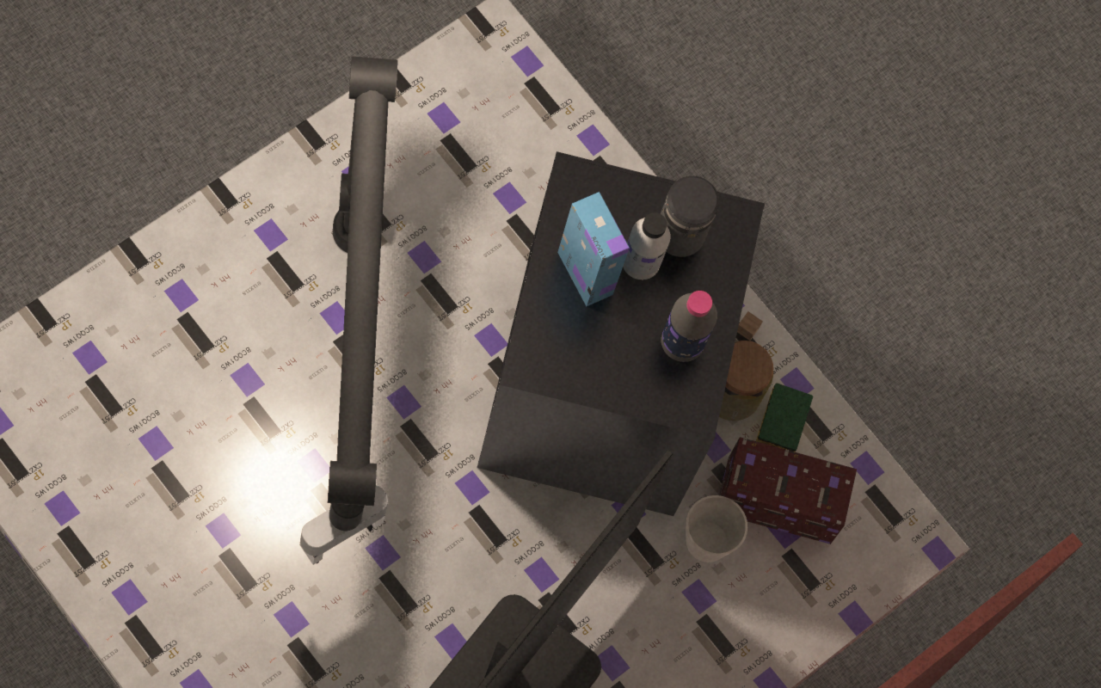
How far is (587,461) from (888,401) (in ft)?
3.346

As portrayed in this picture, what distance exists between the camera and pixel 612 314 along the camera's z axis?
3.558 metres

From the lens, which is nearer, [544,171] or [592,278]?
[592,278]

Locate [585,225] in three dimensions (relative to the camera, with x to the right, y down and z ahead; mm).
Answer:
(43, -146, 3415)

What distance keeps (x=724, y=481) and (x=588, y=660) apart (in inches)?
12.49

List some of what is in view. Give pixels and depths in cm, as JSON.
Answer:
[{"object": "box", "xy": [789, 489], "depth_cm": 378.0}, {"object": "bottle", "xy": [647, 246], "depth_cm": 348.4}]

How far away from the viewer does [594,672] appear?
3754 millimetres

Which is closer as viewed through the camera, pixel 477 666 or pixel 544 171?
pixel 477 666

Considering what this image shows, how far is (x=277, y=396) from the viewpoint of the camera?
12.628 feet

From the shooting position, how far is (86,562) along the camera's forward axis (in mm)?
3741

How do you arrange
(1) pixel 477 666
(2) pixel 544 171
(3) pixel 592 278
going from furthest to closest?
(2) pixel 544 171
(1) pixel 477 666
(3) pixel 592 278

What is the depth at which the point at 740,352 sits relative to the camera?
12.512 feet

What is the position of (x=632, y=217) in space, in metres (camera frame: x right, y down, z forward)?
(0.107, -0.166, 3.606)

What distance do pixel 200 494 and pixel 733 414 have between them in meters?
0.748

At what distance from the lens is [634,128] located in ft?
15.458

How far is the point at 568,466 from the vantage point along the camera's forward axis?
3751mm

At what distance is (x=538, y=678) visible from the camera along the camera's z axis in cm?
374.3

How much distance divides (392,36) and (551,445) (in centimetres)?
126.1
